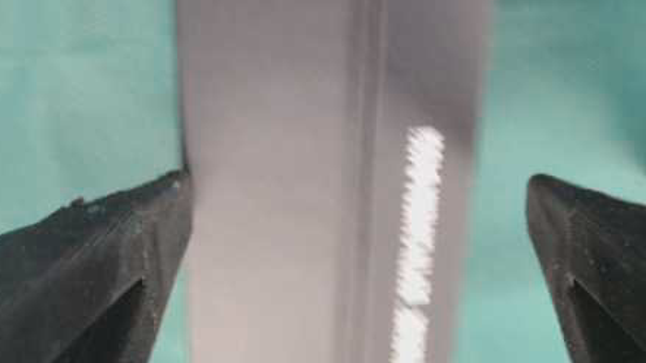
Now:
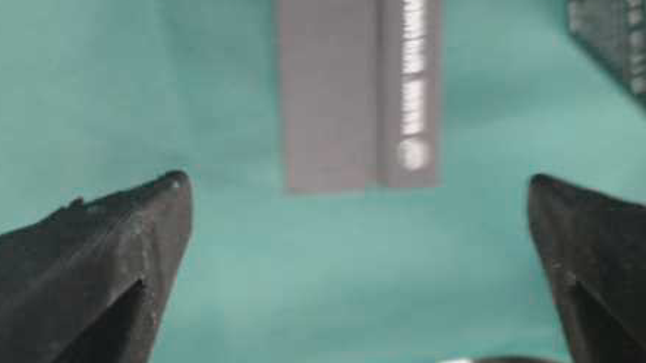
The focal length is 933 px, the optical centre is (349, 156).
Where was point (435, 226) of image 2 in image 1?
out of view
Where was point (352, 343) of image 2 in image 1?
out of view
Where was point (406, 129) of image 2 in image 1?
out of view
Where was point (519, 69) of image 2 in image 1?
hidden
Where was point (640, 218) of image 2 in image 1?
on the gripper
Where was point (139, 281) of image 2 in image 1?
on the gripper
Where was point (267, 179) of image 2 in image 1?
hidden
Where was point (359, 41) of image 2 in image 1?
[327, 246]
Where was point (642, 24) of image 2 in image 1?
out of view
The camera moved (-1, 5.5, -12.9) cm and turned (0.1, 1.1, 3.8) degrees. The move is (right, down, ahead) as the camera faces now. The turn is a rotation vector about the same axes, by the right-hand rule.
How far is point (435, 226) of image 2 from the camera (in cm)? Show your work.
Match in image 1: out of view, so can't triangulate
Estimated depth ≈ 44.9 cm
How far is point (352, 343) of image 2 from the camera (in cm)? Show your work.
Match in image 1: out of view, so can't triangulate
Estimated depth ≈ 46.0 cm
